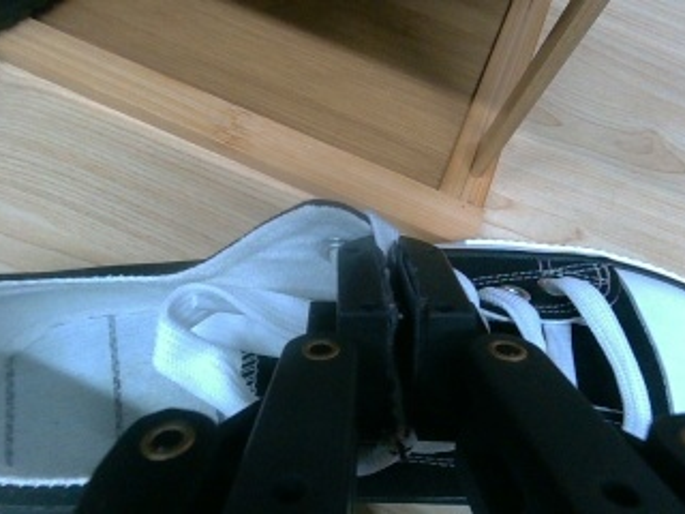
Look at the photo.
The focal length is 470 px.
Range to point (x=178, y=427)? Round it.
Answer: 6 centimetres
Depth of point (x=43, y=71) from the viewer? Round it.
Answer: 20 centimetres
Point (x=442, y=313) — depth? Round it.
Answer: 8 centimetres
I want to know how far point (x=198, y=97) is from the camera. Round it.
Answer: 20 centimetres
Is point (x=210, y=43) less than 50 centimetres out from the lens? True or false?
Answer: true
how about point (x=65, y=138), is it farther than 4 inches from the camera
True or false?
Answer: true
